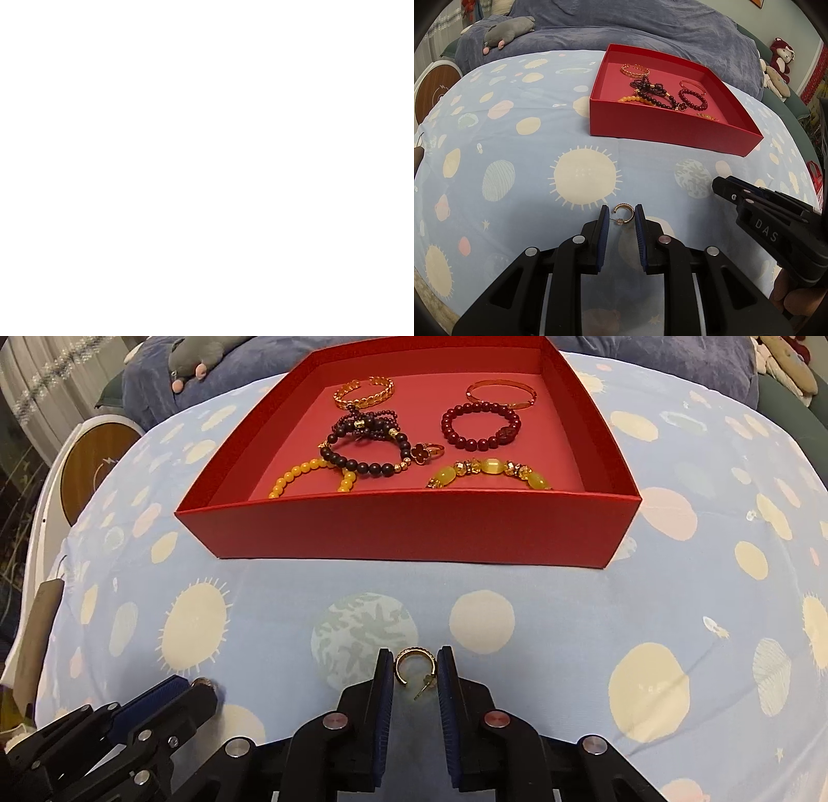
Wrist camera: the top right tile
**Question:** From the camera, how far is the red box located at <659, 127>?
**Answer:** roughly 16.3 cm

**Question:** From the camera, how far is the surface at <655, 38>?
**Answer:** roughly 70.1 cm

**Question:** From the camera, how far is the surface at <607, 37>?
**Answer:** roughly 63.4 cm

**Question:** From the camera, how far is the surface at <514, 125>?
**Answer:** roughly 17.0 cm

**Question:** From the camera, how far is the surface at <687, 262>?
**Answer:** roughly 6.0 cm

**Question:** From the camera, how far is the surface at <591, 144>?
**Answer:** roughly 16.9 cm

